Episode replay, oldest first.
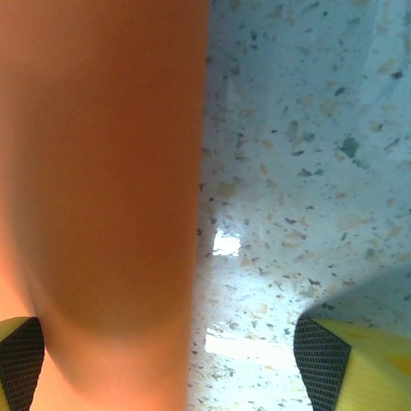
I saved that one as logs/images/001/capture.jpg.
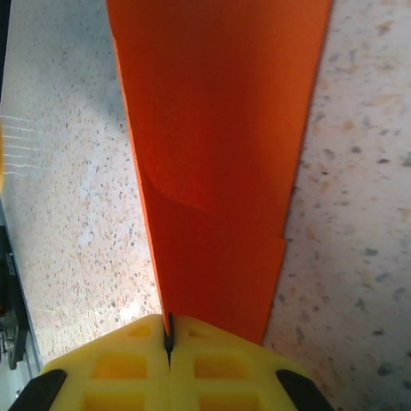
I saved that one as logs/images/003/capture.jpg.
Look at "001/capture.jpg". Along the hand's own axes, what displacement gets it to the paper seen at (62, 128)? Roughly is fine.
Left 24 mm / up 55 mm / forward 6 mm
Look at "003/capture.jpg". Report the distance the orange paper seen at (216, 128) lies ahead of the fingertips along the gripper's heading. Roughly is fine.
Roughly 39 mm
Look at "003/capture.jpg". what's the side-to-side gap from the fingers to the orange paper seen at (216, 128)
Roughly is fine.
Right 15 mm
